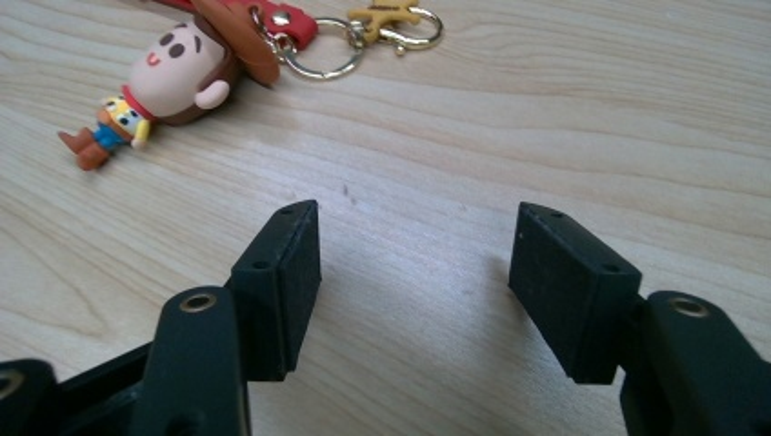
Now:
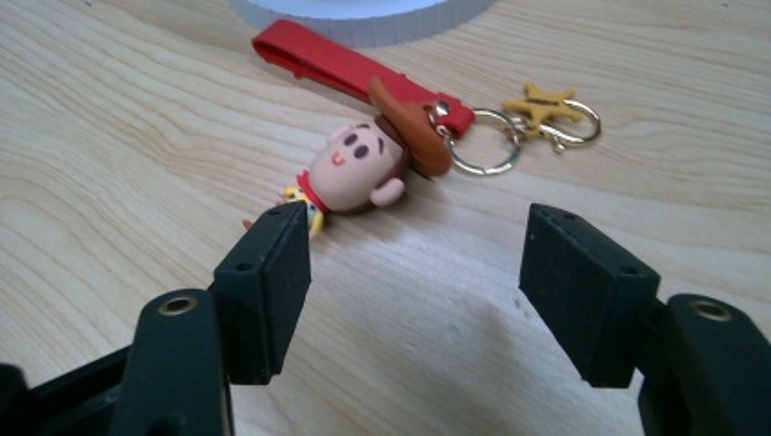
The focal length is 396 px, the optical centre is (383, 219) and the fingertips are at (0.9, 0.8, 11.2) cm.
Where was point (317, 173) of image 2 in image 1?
[133, 76]
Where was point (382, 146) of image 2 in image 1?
[199, 44]
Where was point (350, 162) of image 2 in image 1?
[165, 62]
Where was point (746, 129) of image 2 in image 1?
[574, 27]
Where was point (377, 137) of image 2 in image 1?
[194, 35]
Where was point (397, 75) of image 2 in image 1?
out of view
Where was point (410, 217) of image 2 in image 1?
[246, 122]
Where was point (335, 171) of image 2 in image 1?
[152, 73]
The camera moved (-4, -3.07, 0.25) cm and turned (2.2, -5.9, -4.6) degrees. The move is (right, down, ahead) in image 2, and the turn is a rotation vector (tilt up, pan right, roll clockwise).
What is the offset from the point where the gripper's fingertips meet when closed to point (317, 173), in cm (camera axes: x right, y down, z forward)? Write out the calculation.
Same point in image 1: (133, 76)
Lens distortion: small
With the camera's turn undone = (133, 76) rotated by (-2.2, 5.9, 4.6) degrees = (200, 84)
Parallax in x = 200 − 317 = -117 px
Pixels from centre = 200 − 383 = -183 px
Depth = (focal length × move right − pixels from centre × move ahead) / parallax = (396 × (-4) − (-183) × 0.25) / (-117) = (-1584 − (-45.75)) / (-117) = -1538.25 / (-117) = 13.1 cm
Right of the camera = (x − centre x) × depth / focal length = (317 − 383) × 13.1 / 396 = -2.2 cm
Down from the camera = (y − centre y) × depth / focal length = (173 − 219) × 13.1 / 396 = -1.5 cm
Offset = (right, down, depth) − fingertips = (-2.2, -1.5, 13.1) − (0.9, 0.8, 11.2) = (-3.1, -2.3, 1.9) cm
Between the fingers? no
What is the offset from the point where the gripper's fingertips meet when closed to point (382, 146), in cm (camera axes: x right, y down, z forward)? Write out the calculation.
Same point in image 1: (199, 44)
Lens distortion: small
With the camera's turn undone = (199, 44) rotated by (-2.2, 5.9, 4.6) degrees = (262, 56)
Parallax in x = 262 − 382 = -120 px
Pixels from centre = 262 − 383 = -121 px
Depth = (focal length × move right − pixels from centre × move ahead) / parallax = (396 × (-4) − (-121) × 0.25) / (-120) = (-1584 − (-30.25)) / (-120) = -1553.75 / (-120) = 12.9 cm
Right of the camera = (x − centre x) × depth / focal length = (382 − 383) × 12.9 / 396 = 0.0 cm
Down from the camera = (y − centre y) × depth / focal length = (146 − 219) × 12.9 / 396 = -2.4 cm
Offset = (right, down, depth) − fingertips = (0.0, -2.4, 12.9) − (0.9, 0.8, 11.2) = (-0.9, -3.2, 1.7) cm
Between the fingers? no
